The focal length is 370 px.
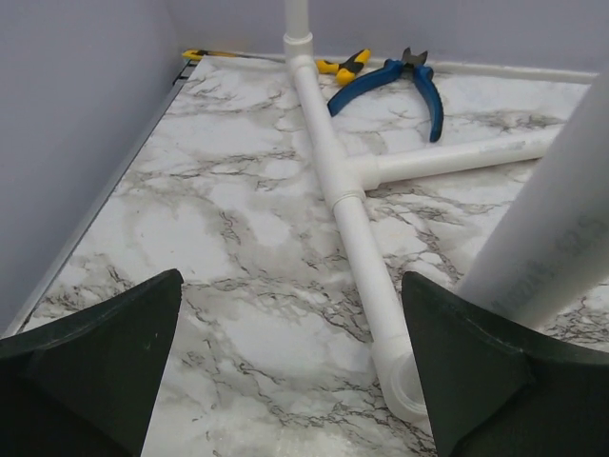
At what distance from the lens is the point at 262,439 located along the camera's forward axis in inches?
9.21

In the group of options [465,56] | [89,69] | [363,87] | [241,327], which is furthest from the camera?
[465,56]

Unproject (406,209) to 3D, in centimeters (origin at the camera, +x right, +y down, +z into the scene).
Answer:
(8.8, -2.1, 33.1)

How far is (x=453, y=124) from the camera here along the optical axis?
0.392 metres

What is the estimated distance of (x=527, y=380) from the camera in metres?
0.065

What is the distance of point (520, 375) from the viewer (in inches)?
2.66

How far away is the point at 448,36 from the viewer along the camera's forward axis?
0.438 m

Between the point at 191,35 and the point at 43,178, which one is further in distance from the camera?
the point at 191,35

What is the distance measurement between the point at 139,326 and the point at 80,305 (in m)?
0.225

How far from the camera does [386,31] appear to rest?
449 millimetres

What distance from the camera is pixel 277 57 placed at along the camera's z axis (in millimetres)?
485

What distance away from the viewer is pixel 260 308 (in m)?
0.284

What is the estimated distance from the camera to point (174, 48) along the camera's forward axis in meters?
0.504

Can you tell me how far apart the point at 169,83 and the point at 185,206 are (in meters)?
0.249

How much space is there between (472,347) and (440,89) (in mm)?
406

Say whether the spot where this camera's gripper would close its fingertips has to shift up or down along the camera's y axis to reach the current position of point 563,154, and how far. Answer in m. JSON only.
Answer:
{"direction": "up", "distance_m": 0.035}

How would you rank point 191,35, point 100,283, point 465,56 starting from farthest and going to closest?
point 191,35 > point 465,56 > point 100,283

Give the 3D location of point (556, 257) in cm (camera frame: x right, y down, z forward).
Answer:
(5.7, 0.6, 8.5)

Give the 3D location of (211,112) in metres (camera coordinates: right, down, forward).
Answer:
(-0.109, -0.137, 0.423)

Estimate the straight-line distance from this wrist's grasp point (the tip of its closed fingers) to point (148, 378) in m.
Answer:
0.060

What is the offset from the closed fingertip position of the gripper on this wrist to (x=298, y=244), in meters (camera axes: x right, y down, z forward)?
(-0.001, -0.010, 0.167)

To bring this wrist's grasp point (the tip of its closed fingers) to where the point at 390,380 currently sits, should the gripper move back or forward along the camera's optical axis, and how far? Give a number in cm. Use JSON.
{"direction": "forward", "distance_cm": 8.5}

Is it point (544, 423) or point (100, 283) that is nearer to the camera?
point (544, 423)

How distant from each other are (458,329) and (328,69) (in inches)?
16.19

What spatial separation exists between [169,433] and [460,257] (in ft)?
0.810

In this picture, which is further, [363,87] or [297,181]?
[363,87]

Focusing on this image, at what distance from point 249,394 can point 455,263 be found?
0.606 feet
